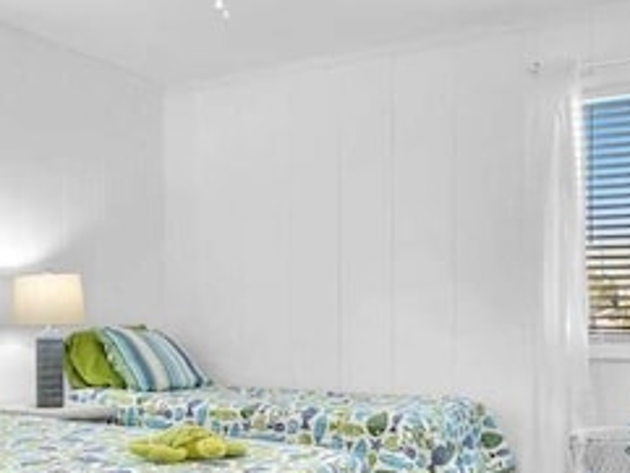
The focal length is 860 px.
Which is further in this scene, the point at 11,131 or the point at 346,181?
the point at 346,181

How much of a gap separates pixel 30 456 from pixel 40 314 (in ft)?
5.05

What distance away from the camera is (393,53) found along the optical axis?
498 cm

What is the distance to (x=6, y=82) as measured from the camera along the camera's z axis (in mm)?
4218

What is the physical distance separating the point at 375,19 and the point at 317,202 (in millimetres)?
1108

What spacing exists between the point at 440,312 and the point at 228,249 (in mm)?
1362

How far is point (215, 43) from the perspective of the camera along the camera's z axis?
4.76 metres

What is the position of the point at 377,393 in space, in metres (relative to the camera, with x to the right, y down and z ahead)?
(0.32, 0.87, 4.82)

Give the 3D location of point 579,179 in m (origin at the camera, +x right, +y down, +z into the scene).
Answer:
(1.21, -0.25, 4.45)

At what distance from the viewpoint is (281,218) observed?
5.23 meters

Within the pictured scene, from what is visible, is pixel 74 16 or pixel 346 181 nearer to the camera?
pixel 74 16

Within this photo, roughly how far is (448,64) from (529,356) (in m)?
1.58

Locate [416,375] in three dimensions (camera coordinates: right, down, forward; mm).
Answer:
(526, 757, 4802)

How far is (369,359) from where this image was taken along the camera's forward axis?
16.1 ft

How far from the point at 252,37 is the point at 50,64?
3.54 ft

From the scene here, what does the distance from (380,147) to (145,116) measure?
1478mm

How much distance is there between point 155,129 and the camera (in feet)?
18.0

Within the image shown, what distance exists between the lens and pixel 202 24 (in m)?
4.44

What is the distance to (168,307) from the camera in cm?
545

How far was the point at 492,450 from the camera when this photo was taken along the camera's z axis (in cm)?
438
